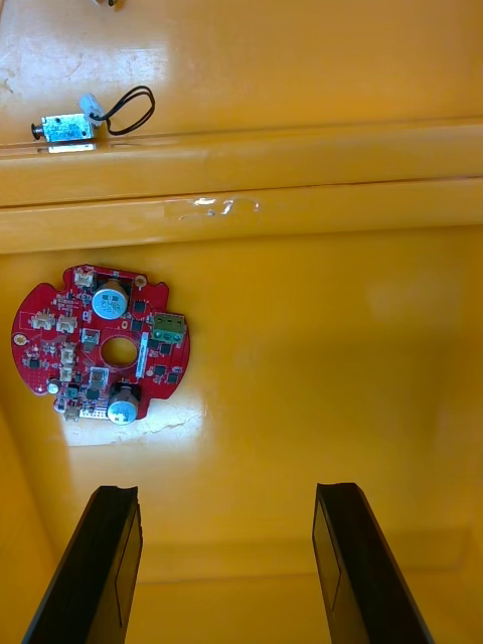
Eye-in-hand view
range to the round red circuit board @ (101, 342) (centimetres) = 21
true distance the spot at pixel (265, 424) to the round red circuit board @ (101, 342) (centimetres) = 11
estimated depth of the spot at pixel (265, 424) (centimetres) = 24
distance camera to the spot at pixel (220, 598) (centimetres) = 29
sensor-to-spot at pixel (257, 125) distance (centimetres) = 18
